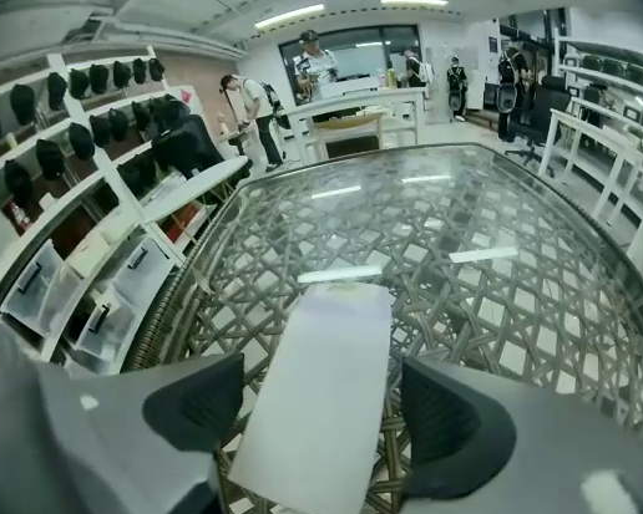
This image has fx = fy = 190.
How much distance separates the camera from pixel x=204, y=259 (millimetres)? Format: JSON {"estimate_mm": 274}
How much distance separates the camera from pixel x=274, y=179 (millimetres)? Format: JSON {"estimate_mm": 428}
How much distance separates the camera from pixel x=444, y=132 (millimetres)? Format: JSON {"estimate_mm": 2631}
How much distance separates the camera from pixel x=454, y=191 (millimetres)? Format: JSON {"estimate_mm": 251}
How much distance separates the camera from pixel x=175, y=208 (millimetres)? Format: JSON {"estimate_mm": 501}
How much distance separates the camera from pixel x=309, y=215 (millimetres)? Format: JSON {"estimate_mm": 287}
